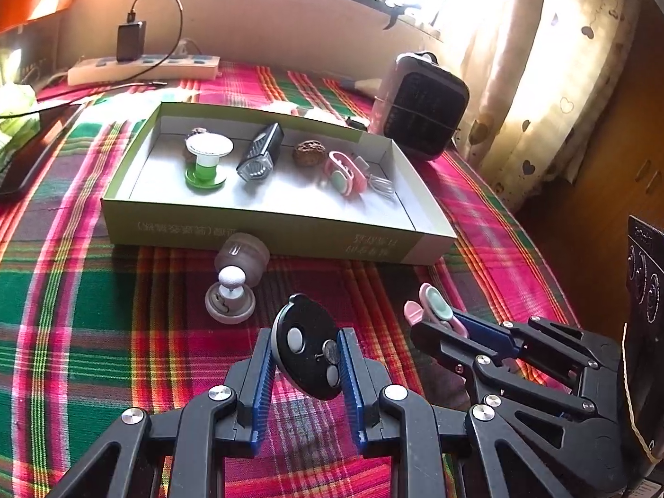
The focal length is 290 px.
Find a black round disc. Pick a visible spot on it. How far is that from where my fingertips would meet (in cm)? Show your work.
Where the fingertips would meet: at (305, 338), depth ~ 13.1 cm
Black round disc: at (310, 324), depth ~ 11.5 cm
Ahead = object depth - fingertip depth = 11.5 - 13.1 = -1.6 cm
Right of the fingertips ~ 0.2 cm
Down from the fingertips ~ -1.0 cm
Total distance = sqrt(ahead**2 + right**2 + down**2) = sqrt((-1.6)**2 + 0.2**2 + (-1.0)**2) = 1.9 cm
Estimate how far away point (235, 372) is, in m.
0.091
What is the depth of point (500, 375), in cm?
10.3
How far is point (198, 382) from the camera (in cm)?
12.5
